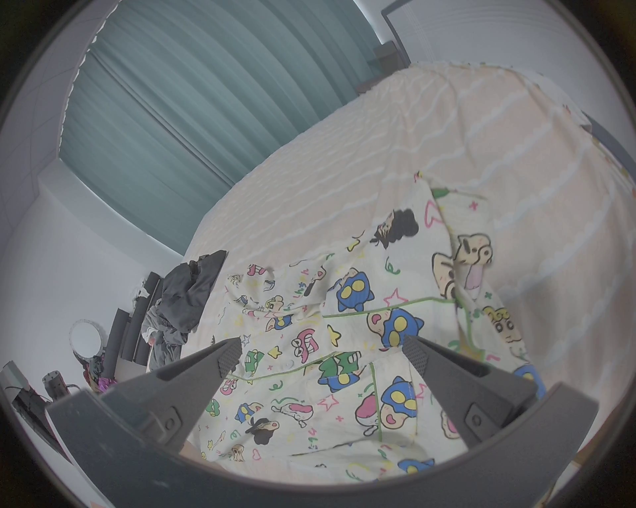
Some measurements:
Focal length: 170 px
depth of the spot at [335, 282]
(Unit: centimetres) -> 23.1 centimetres
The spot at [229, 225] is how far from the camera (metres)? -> 0.714 metres
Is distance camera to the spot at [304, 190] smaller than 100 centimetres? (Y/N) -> Y
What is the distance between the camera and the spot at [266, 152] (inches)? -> 53.0 inches
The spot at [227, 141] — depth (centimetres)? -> 120.8 centimetres
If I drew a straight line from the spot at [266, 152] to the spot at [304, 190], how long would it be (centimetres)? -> 121.1 centimetres
